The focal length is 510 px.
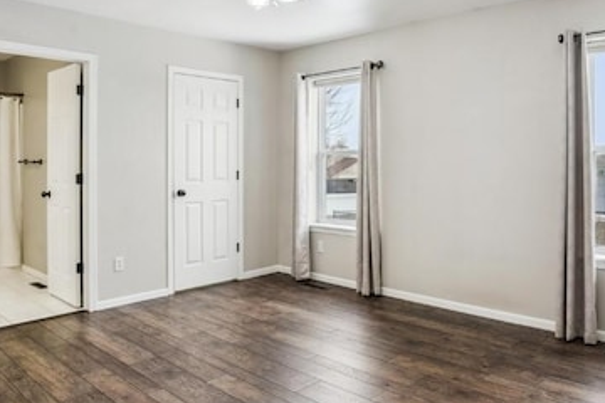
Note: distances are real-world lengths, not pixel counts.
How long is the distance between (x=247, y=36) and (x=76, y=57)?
5.08ft

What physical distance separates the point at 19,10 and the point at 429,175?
355 cm

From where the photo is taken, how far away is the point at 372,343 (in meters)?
3.66

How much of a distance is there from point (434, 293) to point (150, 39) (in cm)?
351

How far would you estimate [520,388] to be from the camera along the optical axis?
283 centimetres

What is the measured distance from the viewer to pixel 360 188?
16.1 feet

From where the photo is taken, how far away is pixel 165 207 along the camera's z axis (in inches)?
201

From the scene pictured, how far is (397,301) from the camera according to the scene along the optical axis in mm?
4724

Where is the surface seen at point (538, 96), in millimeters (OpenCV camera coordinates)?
(1806, -801, 3638)

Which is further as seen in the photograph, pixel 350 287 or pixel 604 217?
pixel 350 287

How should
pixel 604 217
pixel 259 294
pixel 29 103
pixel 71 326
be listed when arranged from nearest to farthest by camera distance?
pixel 604 217
pixel 71 326
pixel 259 294
pixel 29 103

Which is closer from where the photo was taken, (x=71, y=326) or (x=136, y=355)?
(x=136, y=355)

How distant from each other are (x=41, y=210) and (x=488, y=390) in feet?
16.9

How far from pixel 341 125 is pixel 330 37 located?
924 millimetres

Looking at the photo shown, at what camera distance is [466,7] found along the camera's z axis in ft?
12.9

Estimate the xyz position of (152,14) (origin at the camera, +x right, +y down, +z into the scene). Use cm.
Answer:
(-125, -160, 442)

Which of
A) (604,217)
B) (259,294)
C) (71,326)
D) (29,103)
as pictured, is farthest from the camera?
(29,103)

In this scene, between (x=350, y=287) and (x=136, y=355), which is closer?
(x=136, y=355)

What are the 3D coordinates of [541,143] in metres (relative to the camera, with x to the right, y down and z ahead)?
(1.83, -0.44, 3.65)

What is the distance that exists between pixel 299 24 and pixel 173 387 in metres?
3.13

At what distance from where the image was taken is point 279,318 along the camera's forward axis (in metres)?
4.33

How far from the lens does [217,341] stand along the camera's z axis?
12.6 feet

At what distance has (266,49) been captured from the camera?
573 cm
